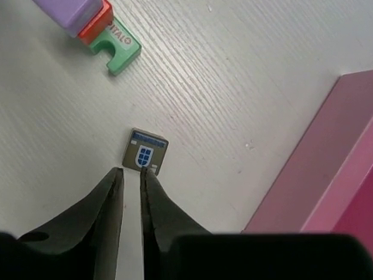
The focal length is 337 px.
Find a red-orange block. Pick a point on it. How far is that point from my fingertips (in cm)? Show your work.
Where the fingertips would meet: at (131, 176), depth ≈ 14.9 cm
Red-orange block: at (96, 20), depth ≈ 21.7 cm
Forward = object depth - fingertip depth = 21.7 - 14.9 = 6.8 cm
Right of the fingertips ≈ -2.6 cm
Down from the fingertips ≈ -9.3 cm
Straight-line distance = √(forward² + right² + down²) = √(6.8² + (-2.6)² + (-9.3)²) = 11.8 cm
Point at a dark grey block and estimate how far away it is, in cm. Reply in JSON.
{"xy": [148, 150], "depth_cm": 25.8}
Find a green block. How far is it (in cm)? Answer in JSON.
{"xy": [117, 50], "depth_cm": 25.0}
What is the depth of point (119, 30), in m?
0.248
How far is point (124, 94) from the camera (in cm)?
28.3
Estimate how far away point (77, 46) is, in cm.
27.7
